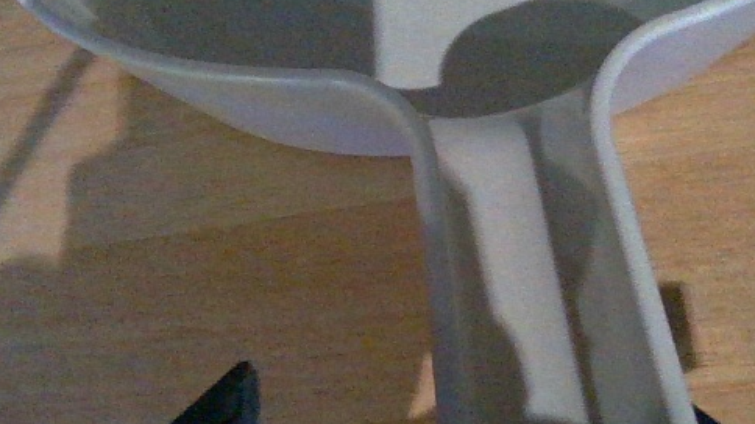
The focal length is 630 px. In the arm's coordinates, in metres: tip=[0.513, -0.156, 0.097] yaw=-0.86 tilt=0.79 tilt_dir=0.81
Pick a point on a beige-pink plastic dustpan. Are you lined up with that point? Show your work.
Beige-pink plastic dustpan: at (247, 86)
Spot straight below the gripper: (438, 388)
Error right in the image ~ -0.031 m
Error up in the image ~ 0.048 m
Image right, in the arm's axes = (cos(yaw), sin(yaw)) = (cos(-0.86), sin(-0.86)) = (0.652, -0.758)
Image up, in the arm's axes = (-sin(yaw), cos(yaw)) = (0.758, 0.652)
Move = error right * image right + error up * image up = -0.031 * (0.652, -0.758) + 0.048 * (0.758, 0.652) = (0.016, 0.055) m
Goal = tip + move = (0.513, -0.156) + (0.016, 0.055) = (0.529, -0.101) m
Length of the move = sqrt(0.016**2 + 0.055**2) = 0.057 m
Lined up (within 0.02 m)? 0.057 >= 0.02, so no
